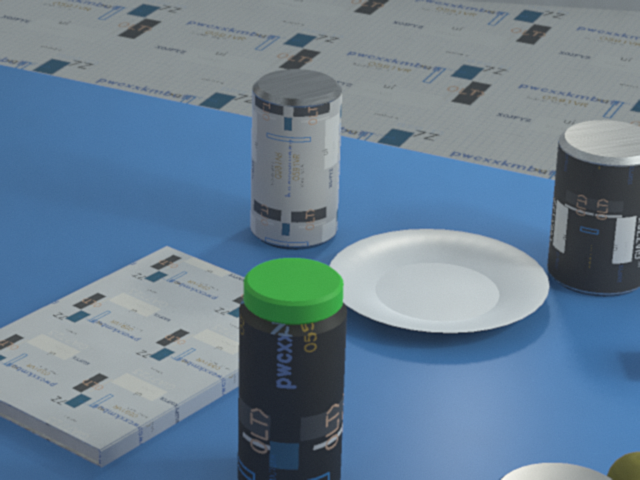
Give the depth of the plate at pixel 440,280 relative to the camera.
[a] 0.68 m
[b] 0.16 m
[c] 0.33 m
[d] 1.40 m
=> d
Pick the farther one: the can at pixel 295,158 or the jar at pixel 291,371.
[a] the jar
[b] the can
=> b
Which is nearest the camera out of point 461,46 and point 241,362?
[a] point 461,46
[b] point 241,362
=> b
